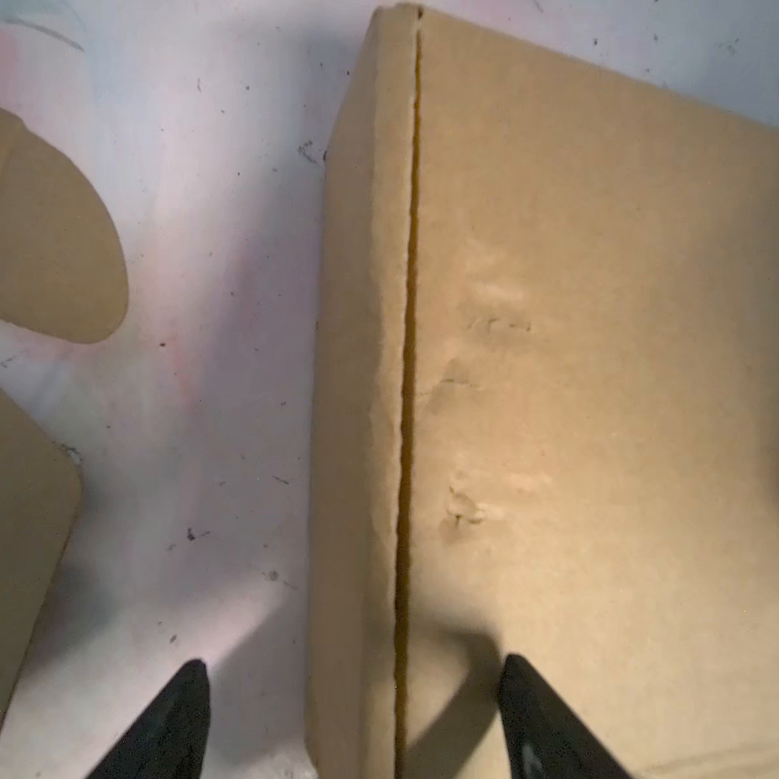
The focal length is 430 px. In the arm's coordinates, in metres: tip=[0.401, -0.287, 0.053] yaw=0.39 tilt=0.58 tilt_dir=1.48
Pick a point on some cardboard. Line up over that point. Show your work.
Cardboard: pixel (653, 320)
Spot straight below the gripper: (344, 679)
Offset right in the image ≈ 0.075 m
Offset up in the image ≈ 0.075 m
Image right, in the arm's axes = (cos(yaw), sin(yaw)) = (cos(0.39), sin(0.39)) = (0.925, 0.380)
Image up, in the arm's axes = (-sin(yaw), cos(yaw)) = (-0.380, 0.925)
Move = offset right × image right + offset up × image up = 0.075 × (0.925, 0.380) + 0.075 × (-0.380, 0.925) = (0.041, 0.098) m
New position = tip + move = (0.401, -0.287) + (0.041, 0.098) = (0.442, -0.189) m
Distance to move = √(0.041² + 0.098²) = 0.106 m
Lined up before the move (within 0.02 m)? 0.106 ≥ 0.02, so no
